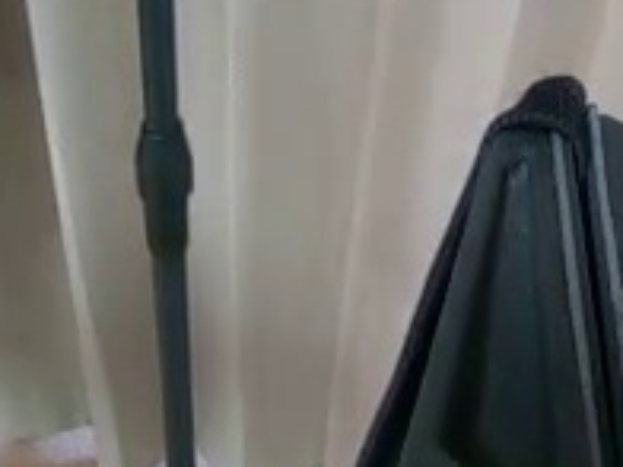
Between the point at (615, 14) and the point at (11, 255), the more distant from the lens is the point at (11, 255).
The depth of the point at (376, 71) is 0.873 metres.
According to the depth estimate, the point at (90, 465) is 1.444 metres from the camera.
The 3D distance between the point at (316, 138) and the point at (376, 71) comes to 0.102 metres.
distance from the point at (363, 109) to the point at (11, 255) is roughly 0.475 metres
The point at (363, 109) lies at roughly 0.905 metres from the camera.
